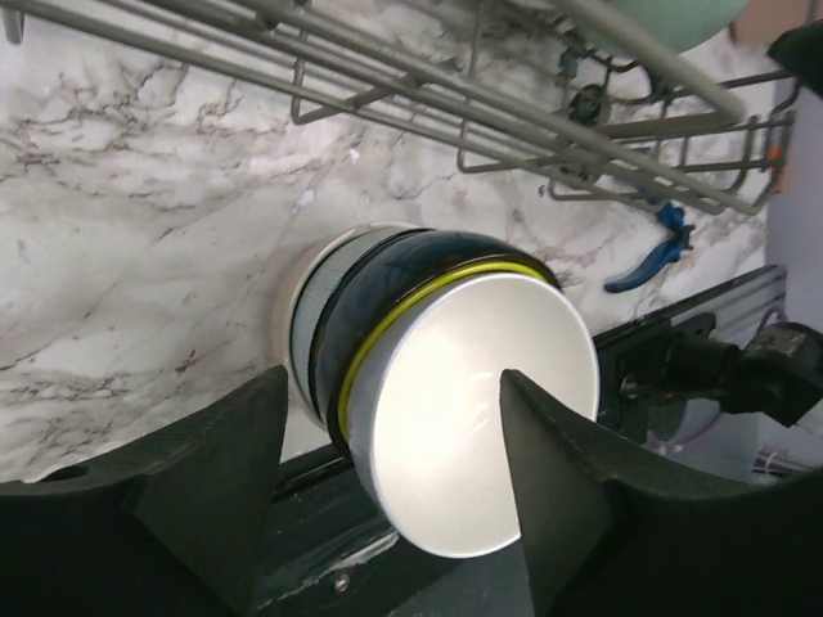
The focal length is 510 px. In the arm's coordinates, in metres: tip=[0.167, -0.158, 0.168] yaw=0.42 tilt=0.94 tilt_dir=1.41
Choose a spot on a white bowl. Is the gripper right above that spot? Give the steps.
White bowl: pixel (427, 446)
Where the gripper would land: (230, 318)
Offset right in the image ≈ 0.050 m
Offset up in the image ≈ -0.049 m
Image right, in the arm's axes = (cos(yaw), sin(yaw)) = (cos(0.42), sin(0.42)) = (0.913, 0.408)
Image up, in the arm's axes = (-sin(yaw), cos(yaw)) = (-0.408, 0.913)
Move = offset right × image right + offset up × image up = 0.050 × (0.913, 0.408) + (-0.049) × (-0.408, 0.913) = (0.066, -0.024) m
Target = tip + move = (0.167, -0.158) + (0.066, -0.024) = (0.233, -0.182) m
Length of the move = √(0.066² + (-0.024)²) = 0.070 m
Lined up (within 0.02 m)? 0.070 ≥ 0.02, so no
